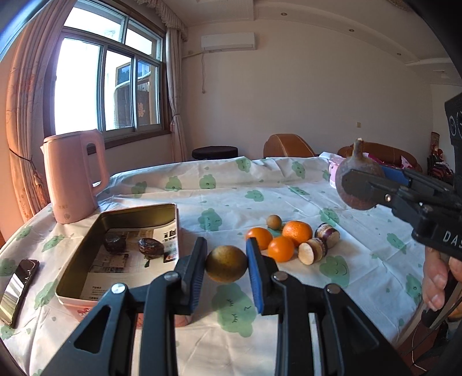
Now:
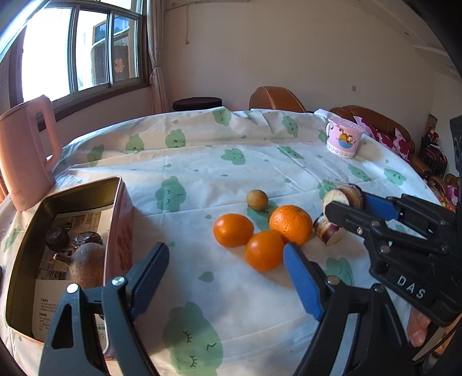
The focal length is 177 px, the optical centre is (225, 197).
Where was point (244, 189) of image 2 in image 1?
[264, 217]
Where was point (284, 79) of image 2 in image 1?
[294, 125]
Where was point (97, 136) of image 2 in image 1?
[140, 174]
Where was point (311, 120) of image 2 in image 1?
[316, 163]
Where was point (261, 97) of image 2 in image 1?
[273, 145]
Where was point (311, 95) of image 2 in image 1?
[320, 138]
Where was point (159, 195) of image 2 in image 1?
[201, 220]
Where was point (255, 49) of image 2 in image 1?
[265, 97]
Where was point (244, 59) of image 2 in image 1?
[256, 108]
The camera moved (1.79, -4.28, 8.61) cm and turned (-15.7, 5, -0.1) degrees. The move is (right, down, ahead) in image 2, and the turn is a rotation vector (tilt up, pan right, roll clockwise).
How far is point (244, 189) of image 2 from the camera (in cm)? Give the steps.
Same point in image 1: (264, 217)
Lens distortion: small
Without the rotation = (264, 217) rotated by (15.7, -5, 0.1) degrees = (248, 168)
Shift in y = 168 - 189 = -21 px
Pixels from centre = 168 - 197 = -29 px
Depth = (focal length · move down - pixels from centre · move ahead) / shift = (177 · (-4.28) - (-29) · 8.61) / (-21) = (-757.56 - (-249.69)) / (-21) = -507.87 / (-21) = 24.2 cm
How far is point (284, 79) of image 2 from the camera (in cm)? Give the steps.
Same point in image 1: (294, 125)
Lens distortion: too large to triangulate
Depth ≈ 191.3 cm
